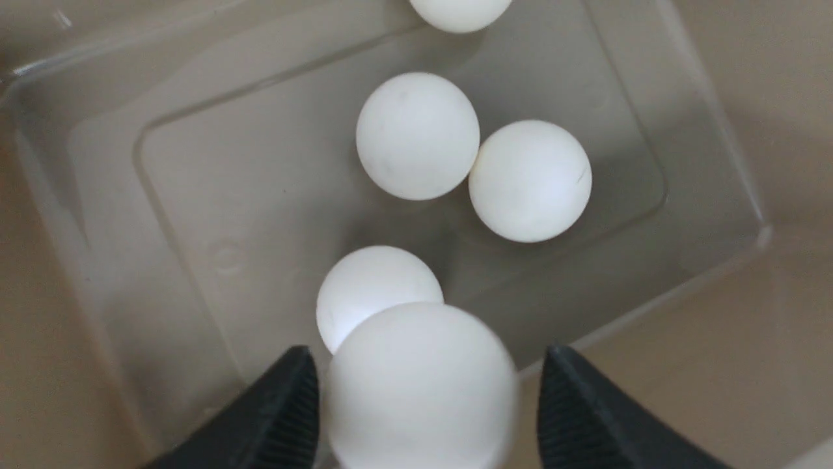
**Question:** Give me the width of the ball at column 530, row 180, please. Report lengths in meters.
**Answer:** 0.038m.

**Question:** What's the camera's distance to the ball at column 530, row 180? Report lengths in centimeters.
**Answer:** 18.5cm.

